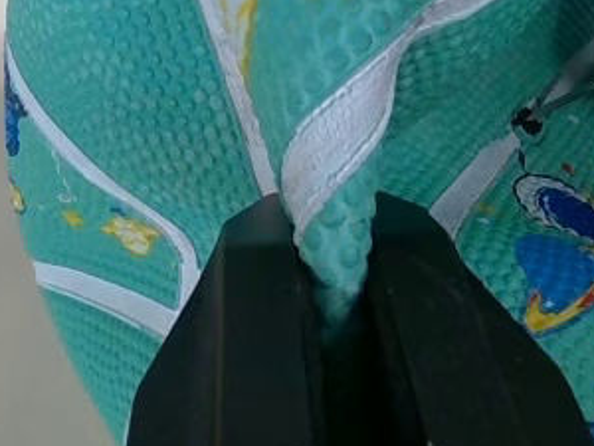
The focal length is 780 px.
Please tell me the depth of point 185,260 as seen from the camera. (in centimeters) 11.5
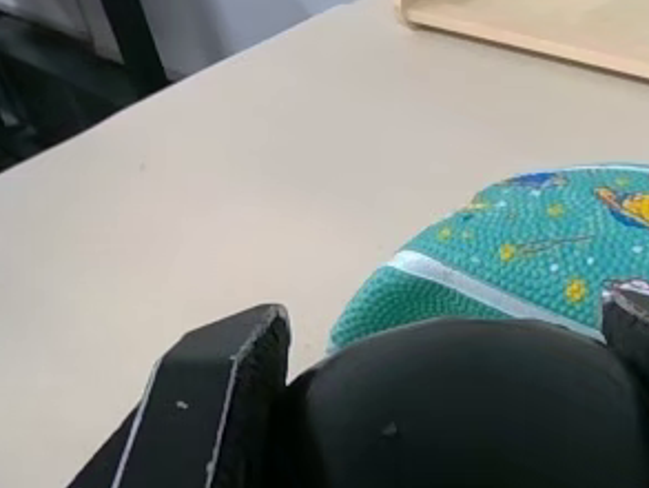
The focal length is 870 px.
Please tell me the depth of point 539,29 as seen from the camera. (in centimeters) 64.7
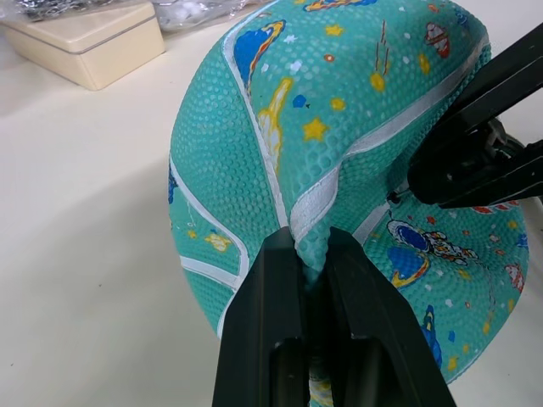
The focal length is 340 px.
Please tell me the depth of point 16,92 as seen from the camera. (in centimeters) 35.3
